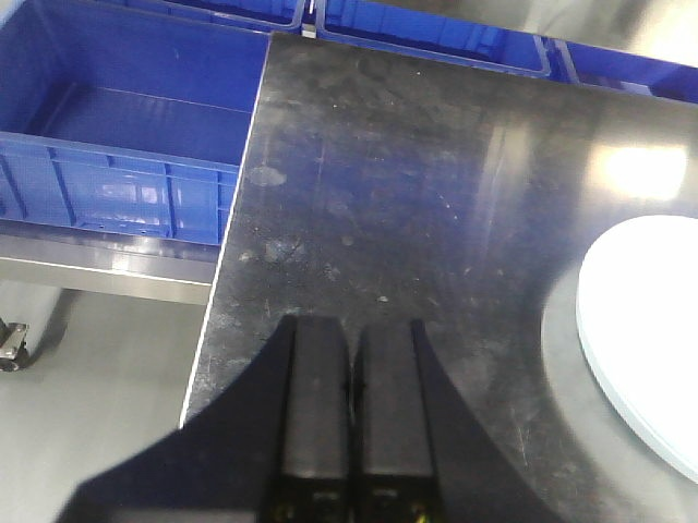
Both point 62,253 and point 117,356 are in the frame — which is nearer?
point 62,253

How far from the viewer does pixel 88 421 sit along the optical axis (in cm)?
101.5

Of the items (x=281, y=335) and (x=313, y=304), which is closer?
(x=281, y=335)

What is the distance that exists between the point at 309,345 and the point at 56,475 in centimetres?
104.8

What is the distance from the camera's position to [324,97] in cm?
41.3

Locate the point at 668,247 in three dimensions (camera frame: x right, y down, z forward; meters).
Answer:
(0.215, 0.006, 0.358)

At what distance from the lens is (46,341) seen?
110.2cm

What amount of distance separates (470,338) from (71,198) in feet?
2.031

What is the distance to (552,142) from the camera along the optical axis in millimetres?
423

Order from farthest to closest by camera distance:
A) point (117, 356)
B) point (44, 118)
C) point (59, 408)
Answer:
point (117, 356)
point (59, 408)
point (44, 118)

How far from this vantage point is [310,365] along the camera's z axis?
0.097m

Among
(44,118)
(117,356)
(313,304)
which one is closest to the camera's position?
(313,304)

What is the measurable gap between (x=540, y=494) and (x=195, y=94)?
87.1cm

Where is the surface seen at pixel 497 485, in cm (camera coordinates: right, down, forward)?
(2.0, 3.2, 7.0)

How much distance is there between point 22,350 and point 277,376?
1.112 m

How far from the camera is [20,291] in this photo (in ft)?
3.802

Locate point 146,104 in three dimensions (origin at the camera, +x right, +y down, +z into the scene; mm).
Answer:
(-340, -237, 955)

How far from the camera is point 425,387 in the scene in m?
0.093

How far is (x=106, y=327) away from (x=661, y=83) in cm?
120.7

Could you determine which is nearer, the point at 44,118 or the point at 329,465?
the point at 329,465

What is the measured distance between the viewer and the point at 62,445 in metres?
0.978

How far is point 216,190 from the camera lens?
2.306 ft

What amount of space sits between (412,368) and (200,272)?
0.698 meters
